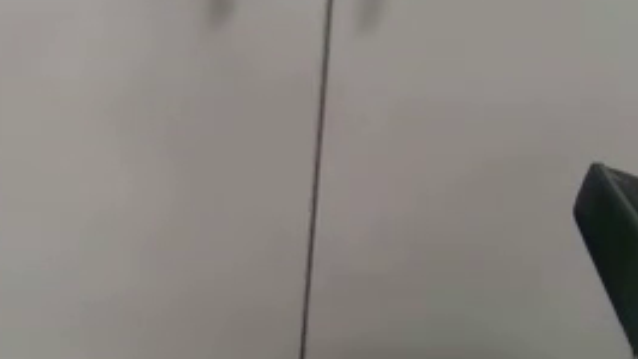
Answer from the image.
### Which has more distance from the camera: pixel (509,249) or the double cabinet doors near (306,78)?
The more distant is pixel (509,249).

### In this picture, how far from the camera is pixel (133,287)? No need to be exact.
Depth: 603 millimetres.

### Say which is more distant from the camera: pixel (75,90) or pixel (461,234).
Pixel (461,234) is further away.

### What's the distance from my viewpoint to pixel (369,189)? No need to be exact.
It's 543 millimetres away.

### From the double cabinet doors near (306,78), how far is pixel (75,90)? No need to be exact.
Close to 144 millimetres.

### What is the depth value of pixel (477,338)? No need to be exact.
Looks like 652 millimetres.

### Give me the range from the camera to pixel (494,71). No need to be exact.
482 millimetres.

